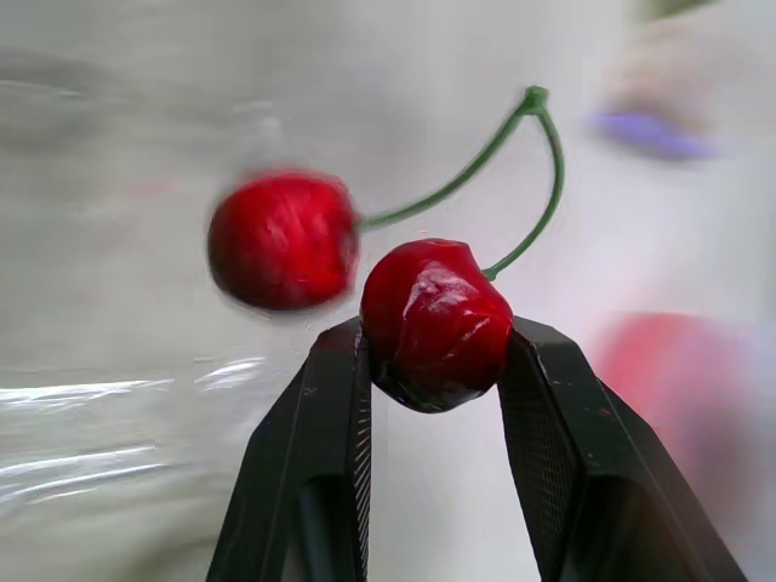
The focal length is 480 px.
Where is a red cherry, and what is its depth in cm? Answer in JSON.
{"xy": [434, 318], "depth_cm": 8.2}
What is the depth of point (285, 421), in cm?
6.6
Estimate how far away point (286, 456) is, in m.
0.062
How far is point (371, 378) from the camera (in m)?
0.092
